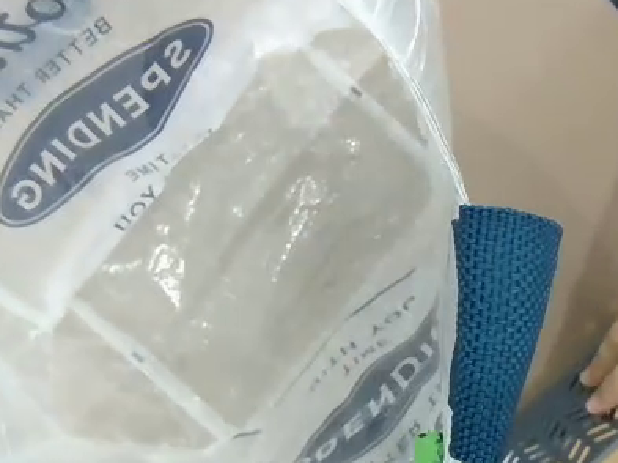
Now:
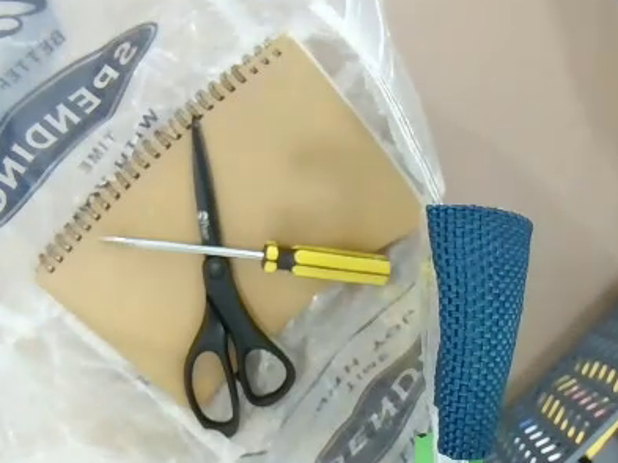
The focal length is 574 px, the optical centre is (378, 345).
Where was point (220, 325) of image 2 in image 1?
moved
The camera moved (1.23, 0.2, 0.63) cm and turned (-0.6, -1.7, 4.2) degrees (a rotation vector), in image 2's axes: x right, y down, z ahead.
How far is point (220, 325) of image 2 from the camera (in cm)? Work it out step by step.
Same point in image 1: it moved, so can't triangulate
Depth ≈ 21.8 cm
